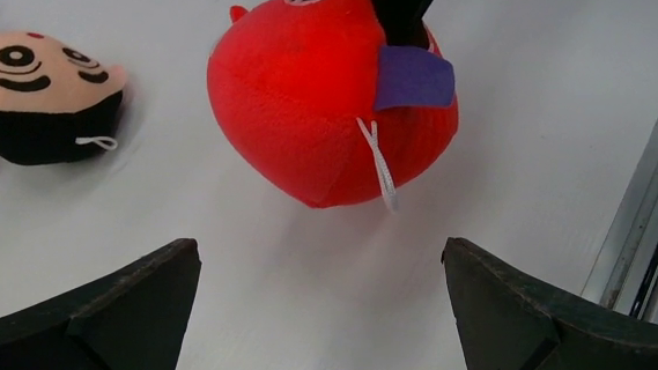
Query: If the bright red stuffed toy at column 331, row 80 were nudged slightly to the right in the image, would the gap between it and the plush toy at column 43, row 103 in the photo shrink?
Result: no
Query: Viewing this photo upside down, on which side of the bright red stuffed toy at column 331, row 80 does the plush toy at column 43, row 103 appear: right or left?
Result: right
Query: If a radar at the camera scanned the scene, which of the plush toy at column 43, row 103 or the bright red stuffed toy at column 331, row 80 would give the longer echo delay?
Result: the plush toy
